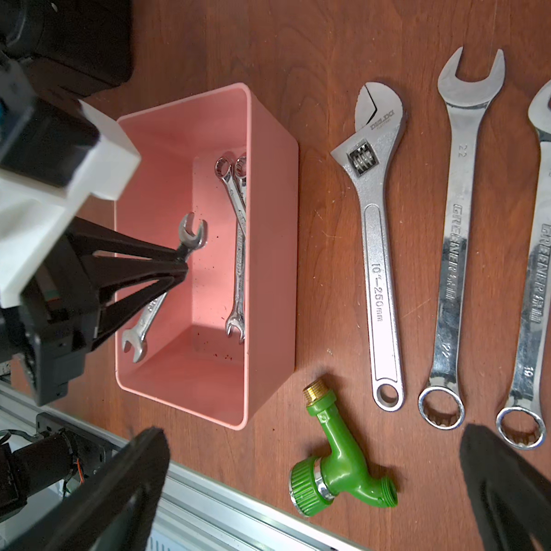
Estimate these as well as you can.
Lateral shift needed to align the end effector with the green plastic tap? -> right by 0.014 m
Looking at the wrist feed, should the fingers be moved up or down to point at the green plastic tap? -> down
How far away along the pointing direction is the green plastic tap from the gripper fingertips? -> 0.102 m
